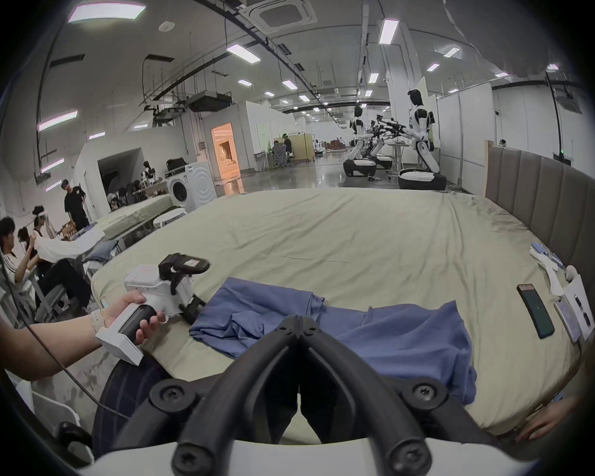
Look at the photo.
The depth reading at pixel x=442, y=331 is 208 millimeters.
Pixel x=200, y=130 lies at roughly 6466 millimeters from the camera.
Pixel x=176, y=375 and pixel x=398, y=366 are 335 millimeters apart.
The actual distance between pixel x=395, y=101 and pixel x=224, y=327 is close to 6700 millimeters.
